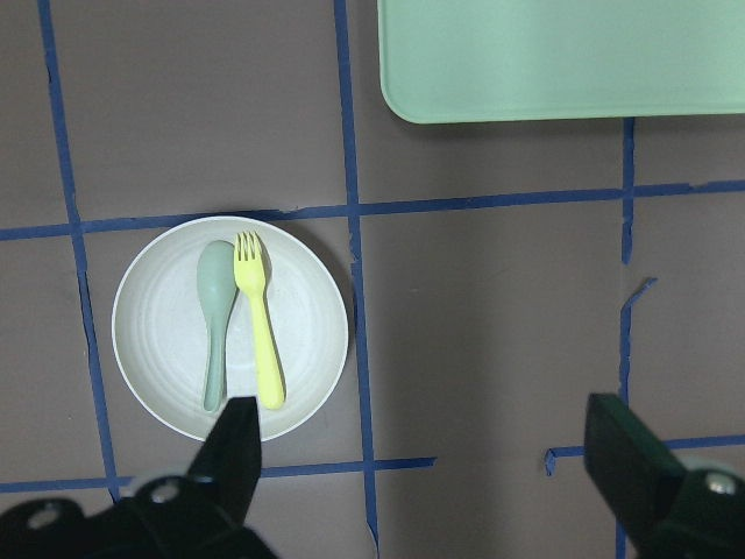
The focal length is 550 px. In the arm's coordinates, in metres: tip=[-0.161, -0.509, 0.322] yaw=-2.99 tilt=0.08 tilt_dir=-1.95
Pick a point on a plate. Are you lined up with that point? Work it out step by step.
Plate: at (310, 328)
Spot straight below the gripper: (388, 273)
Gap right in the picture: about -0.069 m
Gap up in the picture: about -0.048 m
Picture right, in the arm's axes = (cos(yaw), sin(yaw)) = (cos(-2.99), sin(-2.99)) = (-0.989, -0.151)
Picture up, in the arm's axes = (-sin(yaw), cos(yaw)) = (0.151, -0.989)
Move = gap right * picture right + gap up * picture up = -0.069 * (-0.989, -0.151) + (-0.048) * (0.151, -0.989) = (0.061, 0.058) m
Target = tip + move = (-0.161, -0.509) + (0.061, 0.058) = (-0.100, -0.451) m
Length of the move = sqrt(0.061^2 + 0.058^2) = 0.084 m
Lined up (within 0.02 m)? 0.084 >= 0.02, so no
